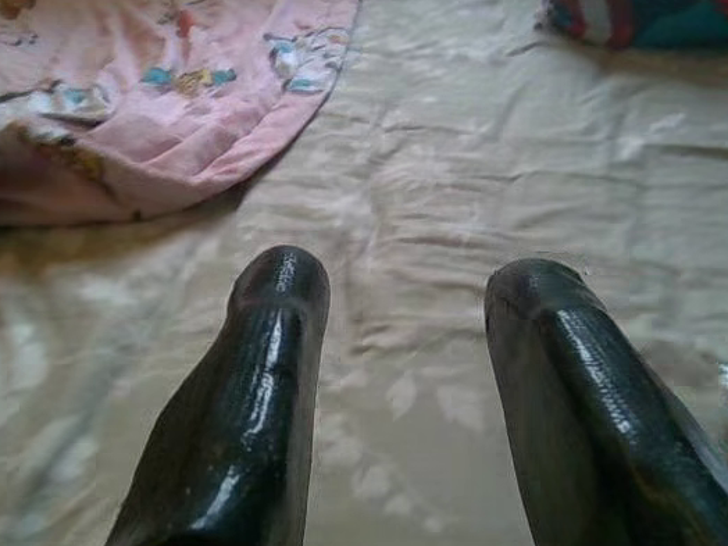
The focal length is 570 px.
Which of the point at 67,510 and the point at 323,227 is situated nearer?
the point at 67,510

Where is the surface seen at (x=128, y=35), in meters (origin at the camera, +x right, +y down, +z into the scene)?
(-0.342, -0.343, 0.782)

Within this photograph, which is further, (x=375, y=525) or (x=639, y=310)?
(x=639, y=310)

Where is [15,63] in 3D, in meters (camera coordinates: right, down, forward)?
(-0.447, -0.269, 0.694)

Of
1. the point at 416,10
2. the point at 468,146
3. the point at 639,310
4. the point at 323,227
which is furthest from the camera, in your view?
the point at 416,10

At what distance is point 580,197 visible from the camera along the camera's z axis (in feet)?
1.844

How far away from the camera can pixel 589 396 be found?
64 mm

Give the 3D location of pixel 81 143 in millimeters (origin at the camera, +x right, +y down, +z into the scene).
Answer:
(-243, -111, 468)

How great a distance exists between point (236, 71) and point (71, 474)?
0.533 metres

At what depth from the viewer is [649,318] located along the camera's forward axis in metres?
0.446

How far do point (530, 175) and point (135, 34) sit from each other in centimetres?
59.6

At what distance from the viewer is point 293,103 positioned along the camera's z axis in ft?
2.196

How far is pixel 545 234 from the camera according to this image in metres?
0.521

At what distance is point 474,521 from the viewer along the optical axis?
33.1 centimetres

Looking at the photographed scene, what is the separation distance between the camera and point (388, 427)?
37.3cm

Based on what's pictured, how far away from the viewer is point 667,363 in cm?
41.3

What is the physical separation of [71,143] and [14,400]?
0.217 metres

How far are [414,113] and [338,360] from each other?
1.264ft

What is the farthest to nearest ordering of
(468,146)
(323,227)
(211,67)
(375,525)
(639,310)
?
(211,67), (468,146), (323,227), (639,310), (375,525)

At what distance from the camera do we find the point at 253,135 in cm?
60.9

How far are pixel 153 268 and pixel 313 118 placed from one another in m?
0.286

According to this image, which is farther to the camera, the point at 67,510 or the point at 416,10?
the point at 416,10

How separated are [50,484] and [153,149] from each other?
13.20 inches
